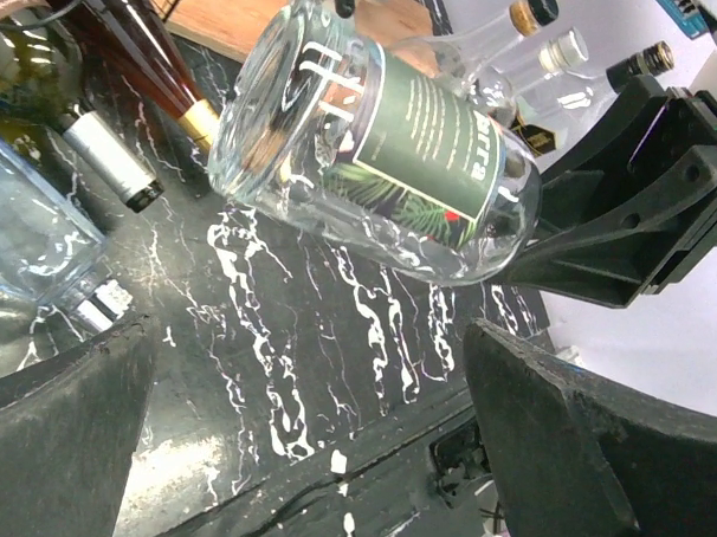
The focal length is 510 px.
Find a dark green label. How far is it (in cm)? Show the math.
Pixel: (419, 168)
Edge pixels: (391, 219), (450, 93)
Apparent size = sqrt((450 - 391)**2 + (219 - 93)**2) = 139 px
Physical size ~ 6.2 cm
Depth = focal length * physical size / apparent size = 510 * 6.2 / 139 = 22.7 cm
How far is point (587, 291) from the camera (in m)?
0.292
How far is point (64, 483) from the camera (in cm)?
9.5
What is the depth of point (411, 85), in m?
0.213
